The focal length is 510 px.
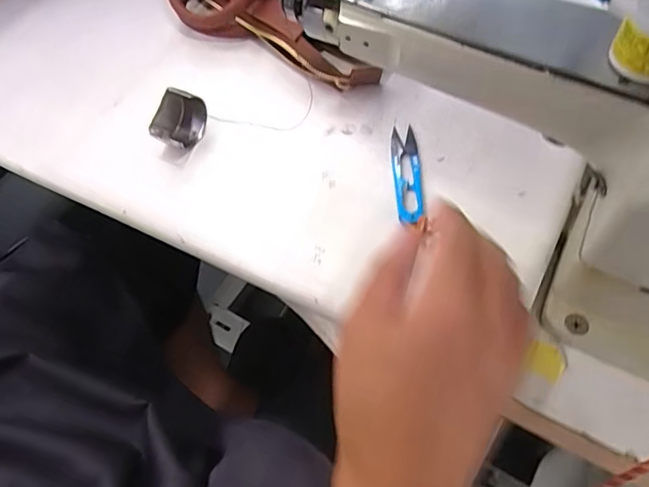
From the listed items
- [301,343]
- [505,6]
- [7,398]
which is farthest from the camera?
[301,343]

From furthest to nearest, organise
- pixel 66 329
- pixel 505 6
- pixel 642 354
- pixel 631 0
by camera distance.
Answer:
pixel 66 329, pixel 642 354, pixel 505 6, pixel 631 0

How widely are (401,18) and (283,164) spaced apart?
16.4 centimetres

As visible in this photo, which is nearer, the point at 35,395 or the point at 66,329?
the point at 35,395

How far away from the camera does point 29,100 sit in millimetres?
492

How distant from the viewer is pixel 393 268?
259 mm

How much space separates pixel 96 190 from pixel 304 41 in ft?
0.716

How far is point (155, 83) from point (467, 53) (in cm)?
31.5

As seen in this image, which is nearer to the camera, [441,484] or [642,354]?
[441,484]

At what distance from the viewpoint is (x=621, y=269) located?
11.70 inches

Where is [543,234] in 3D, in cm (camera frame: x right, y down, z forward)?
(16.1, -0.7, 37.9)

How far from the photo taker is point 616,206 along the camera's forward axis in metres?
0.281

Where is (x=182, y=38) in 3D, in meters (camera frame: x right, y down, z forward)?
(-0.141, -0.204, 0.511)

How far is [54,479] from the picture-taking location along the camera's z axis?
398mm

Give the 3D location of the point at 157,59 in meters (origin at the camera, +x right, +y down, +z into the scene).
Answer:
(-0.163, -0.180, 0.503)

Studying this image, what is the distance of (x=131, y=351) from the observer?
1.837ft

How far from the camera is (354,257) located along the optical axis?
0.365 metres

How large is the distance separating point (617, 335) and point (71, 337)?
49.8cm

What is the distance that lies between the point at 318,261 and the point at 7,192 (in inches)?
32.31

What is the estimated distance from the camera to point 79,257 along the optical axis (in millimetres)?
584

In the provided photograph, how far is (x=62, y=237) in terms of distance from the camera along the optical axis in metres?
0.588

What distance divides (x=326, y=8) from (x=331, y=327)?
0.706 feet

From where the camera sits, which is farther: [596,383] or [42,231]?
[42,231]
